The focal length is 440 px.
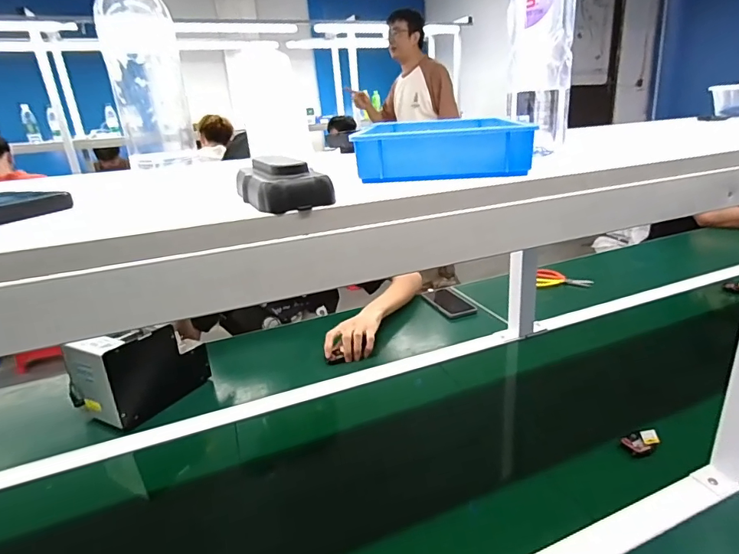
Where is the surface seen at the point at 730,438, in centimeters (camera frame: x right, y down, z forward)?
(45.9, 20.5, 53.6)

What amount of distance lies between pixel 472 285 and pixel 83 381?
129.8 centimetres

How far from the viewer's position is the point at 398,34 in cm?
226.0

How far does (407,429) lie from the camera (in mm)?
1034

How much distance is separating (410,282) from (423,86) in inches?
62.90

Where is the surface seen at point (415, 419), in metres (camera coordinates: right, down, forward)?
(0.111, 0.336, 1.044)

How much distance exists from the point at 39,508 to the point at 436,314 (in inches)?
31.22

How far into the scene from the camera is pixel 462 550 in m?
0.496

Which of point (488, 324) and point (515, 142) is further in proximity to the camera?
point (488, 324)

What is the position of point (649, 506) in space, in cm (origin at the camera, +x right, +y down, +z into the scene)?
(34.3, 27.9, 52.2)

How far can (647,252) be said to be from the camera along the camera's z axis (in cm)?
147.0

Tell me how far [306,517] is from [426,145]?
629 mm

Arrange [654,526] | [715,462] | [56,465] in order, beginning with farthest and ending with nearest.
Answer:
[56,465] → [715,462] → [654,526]

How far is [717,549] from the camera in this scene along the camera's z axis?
0.466 metres

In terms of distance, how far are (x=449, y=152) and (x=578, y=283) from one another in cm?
93.8

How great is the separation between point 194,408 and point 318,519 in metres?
0.297

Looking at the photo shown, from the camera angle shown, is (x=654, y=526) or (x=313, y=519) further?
(x=313, y=519)

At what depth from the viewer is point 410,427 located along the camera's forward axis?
103.7cm

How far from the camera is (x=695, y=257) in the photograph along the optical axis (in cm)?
129.2

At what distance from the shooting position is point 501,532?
506mm

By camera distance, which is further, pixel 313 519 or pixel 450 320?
pixel 450 320

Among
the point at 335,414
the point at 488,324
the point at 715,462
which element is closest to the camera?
the point at 715,462

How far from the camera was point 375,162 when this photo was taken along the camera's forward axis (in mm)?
353
